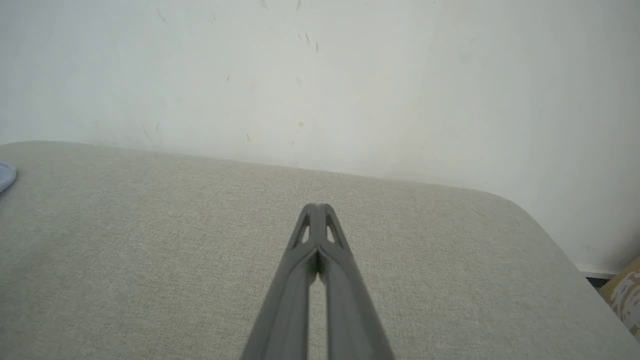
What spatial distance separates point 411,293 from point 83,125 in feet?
2.75

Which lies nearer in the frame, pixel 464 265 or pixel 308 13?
pixel 464 265

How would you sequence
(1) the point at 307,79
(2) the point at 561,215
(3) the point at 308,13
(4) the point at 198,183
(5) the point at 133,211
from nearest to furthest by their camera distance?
1. (5) the point at 133,211
2. (4) the point at 198,183
3. (3) the point at 308,13
4. (1) the point at 307,79
5. (2) the point at 561,215

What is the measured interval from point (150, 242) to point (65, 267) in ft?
0.26

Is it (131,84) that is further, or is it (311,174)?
(131,84)

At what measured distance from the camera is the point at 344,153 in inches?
22.50

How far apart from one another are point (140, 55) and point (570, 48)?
0.82 meters

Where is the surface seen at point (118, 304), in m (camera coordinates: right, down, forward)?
(-0.180, 0.112, 0.214)

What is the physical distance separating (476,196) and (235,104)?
0.51 meters

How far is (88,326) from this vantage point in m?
0.20

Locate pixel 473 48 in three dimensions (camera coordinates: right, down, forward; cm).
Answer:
(27.1, -23.2, 42.7)

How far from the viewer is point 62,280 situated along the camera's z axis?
0.739 ft

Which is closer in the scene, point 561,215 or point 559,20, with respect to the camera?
point 559,20

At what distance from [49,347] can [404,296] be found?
311 millimetres

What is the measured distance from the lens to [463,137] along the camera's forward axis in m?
0.52

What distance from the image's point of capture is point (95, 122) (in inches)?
23.89

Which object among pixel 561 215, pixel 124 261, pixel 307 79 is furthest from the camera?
pixel 561 215

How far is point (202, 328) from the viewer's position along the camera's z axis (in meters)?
0.21

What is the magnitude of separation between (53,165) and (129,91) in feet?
0.76

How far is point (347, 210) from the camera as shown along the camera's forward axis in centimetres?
35.7

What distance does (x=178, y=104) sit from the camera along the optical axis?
55.2 cm

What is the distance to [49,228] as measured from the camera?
0.27m

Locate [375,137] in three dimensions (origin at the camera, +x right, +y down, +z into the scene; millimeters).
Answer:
(121, -92, 542)
